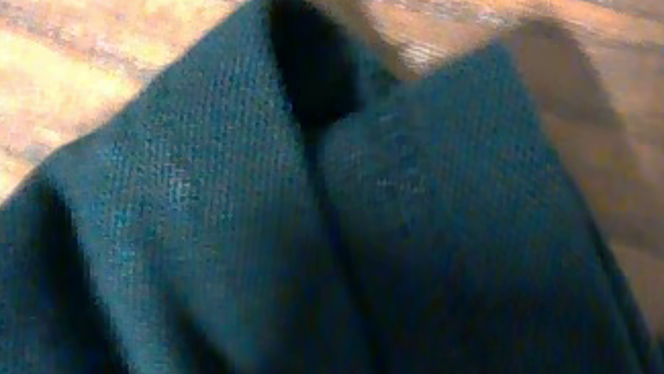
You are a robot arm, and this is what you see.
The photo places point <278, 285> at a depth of 9 cm.
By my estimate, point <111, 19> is 11 cm from the camera.
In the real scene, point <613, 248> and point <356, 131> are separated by 4 cm, point to point.
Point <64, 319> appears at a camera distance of 10 cm.
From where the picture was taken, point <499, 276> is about 9 cm away.
